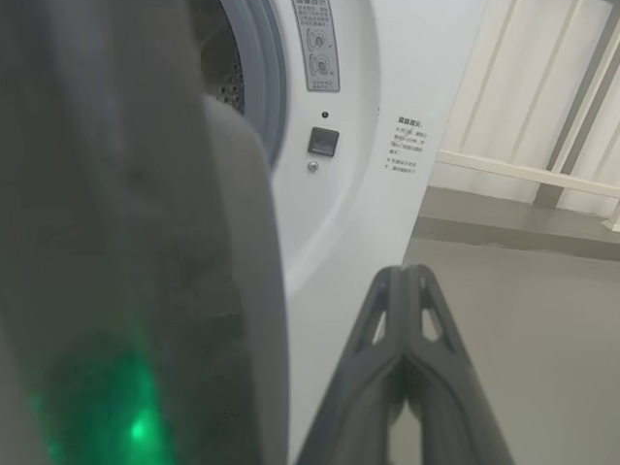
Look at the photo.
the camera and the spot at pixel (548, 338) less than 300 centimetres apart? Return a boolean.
true

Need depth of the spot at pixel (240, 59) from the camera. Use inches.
approximately 14.2 inches

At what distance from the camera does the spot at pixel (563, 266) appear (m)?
approximately 1.457 metres

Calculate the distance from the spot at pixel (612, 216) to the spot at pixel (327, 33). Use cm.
approximately 175.7 centimetres

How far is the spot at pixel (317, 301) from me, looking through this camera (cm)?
approximately 45.0 centimetres

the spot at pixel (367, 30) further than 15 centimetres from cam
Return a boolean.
true

